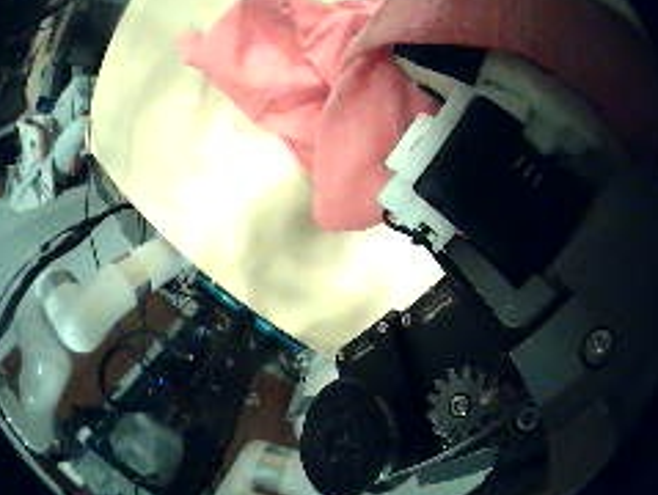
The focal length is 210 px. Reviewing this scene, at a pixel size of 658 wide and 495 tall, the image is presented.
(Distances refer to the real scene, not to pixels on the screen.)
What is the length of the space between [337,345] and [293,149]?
35.4 cm

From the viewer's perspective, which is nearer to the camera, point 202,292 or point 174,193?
point 174,193

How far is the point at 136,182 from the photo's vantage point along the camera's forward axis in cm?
30.0

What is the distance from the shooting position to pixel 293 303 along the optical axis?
357mm

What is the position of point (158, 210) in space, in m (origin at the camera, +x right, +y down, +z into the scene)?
(-0.330, -0.061, 0.319)

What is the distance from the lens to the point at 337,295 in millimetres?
332

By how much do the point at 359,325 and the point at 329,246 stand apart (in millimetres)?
162

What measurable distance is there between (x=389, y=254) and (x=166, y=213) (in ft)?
1.299

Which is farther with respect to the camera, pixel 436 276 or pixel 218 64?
pixel 436 276

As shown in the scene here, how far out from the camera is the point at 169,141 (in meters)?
0.249

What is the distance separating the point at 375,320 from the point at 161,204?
44.3 centimetres

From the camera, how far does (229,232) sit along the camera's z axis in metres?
0.310

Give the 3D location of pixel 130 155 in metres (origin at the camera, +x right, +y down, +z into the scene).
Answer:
(-0.392, -0.167, 0.272)

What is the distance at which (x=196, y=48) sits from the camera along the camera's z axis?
5.27 inches

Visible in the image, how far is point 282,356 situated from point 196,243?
1.157 ft

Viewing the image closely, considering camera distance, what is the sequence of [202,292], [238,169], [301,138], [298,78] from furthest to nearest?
[202,292], [238,169], [301,138], [298,78]

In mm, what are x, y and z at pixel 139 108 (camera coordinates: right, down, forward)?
(-343, -237, 223)

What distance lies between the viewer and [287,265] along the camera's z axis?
1.050 feet

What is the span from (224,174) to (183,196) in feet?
0.338

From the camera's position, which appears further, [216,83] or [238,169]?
[238,169]

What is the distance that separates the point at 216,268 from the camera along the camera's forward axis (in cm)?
35.4

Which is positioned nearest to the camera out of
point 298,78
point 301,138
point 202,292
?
point 298,78

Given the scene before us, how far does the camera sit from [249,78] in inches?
6.29
